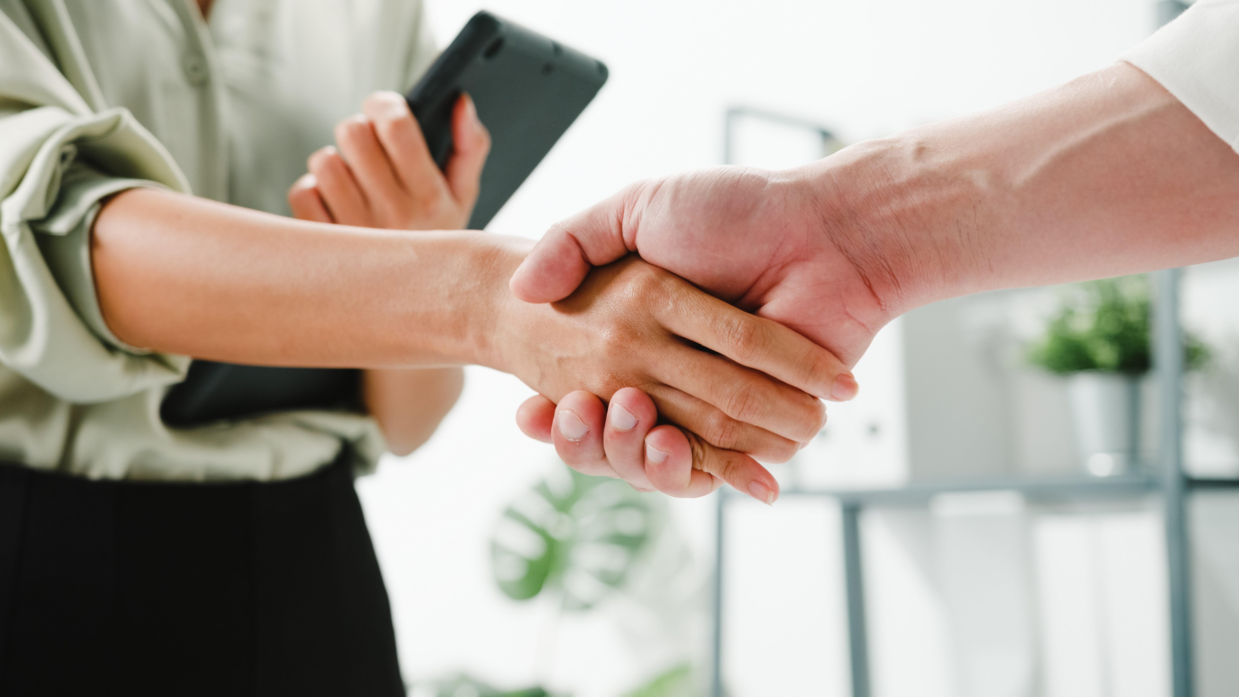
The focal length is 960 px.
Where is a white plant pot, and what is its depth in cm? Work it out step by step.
Position in the image: (1105, 421)
Edge pixels: (1099, 371), (1112, 475)
Span in the image = sqrt((1112 - 1099)**2 + (475 - 371)**2) = 105 px
Actual span ~ 11.5 cm
Distance from the camera = focal length * actual span / span in the image = 960 * 11.5 / 105 = 105.1 cm
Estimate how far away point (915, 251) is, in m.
0.530
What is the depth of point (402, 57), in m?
0.769
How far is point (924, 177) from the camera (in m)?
0.521
